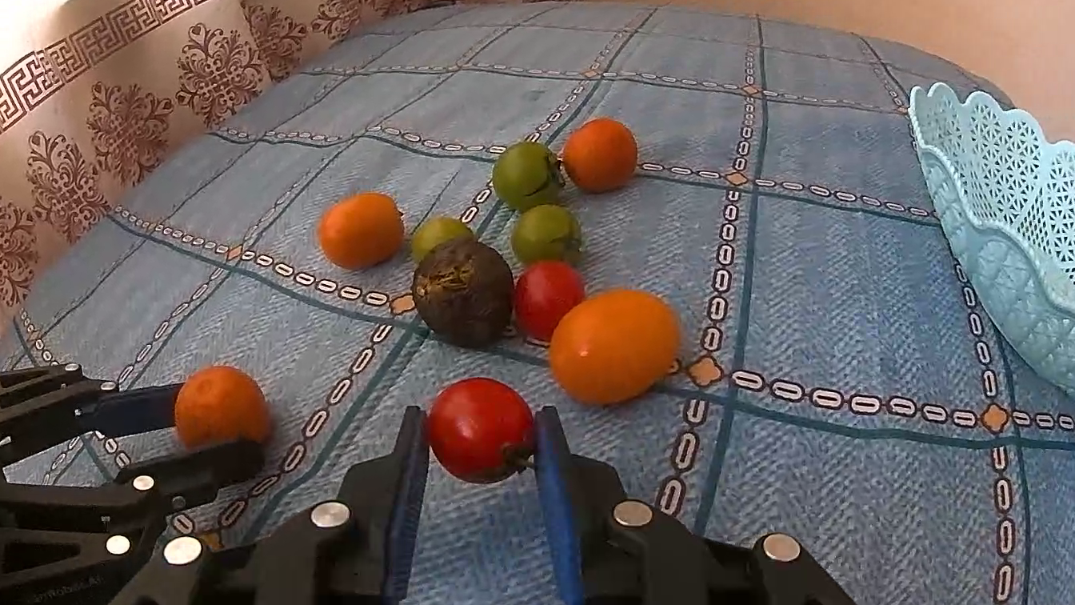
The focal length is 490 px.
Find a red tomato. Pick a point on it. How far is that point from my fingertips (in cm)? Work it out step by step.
Where the fingertips would meet: pixel (481, 436), depth ≈ 12.9 cm
Red tomato: pixel (480, 428), depth ≈ 11.2 cm
Forward = object depth − fingertip depth = 11.2 − 12.9 = -1.7 cm
Right of the fingertips ≈ 0.0 cm
Down from the fingertips ≈ -0.7 cm
Total distance = √(forward² + right² + down²) = √((-1.7)² + 0.0² + (-0.7)²) = 1.8 cm
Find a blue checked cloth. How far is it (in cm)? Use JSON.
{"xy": [841, 495], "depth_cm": 11.3}
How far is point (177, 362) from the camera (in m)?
0.21
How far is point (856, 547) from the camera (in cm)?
9.9
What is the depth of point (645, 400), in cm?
15.7
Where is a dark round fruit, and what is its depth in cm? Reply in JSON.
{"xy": [462, 294], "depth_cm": 17.5}
